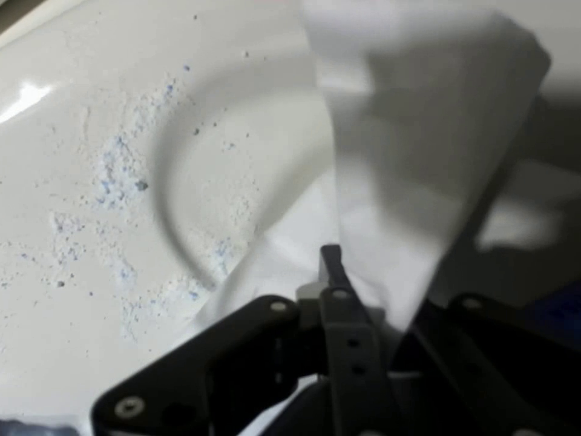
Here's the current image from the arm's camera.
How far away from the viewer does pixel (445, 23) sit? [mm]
140 mm.
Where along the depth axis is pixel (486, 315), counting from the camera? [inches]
4.6 in.
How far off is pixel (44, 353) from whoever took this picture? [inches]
8.1 in.
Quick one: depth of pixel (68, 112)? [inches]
6.8 in.
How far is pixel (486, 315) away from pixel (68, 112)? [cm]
16.3 cm.
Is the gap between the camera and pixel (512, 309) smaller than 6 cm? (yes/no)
No.
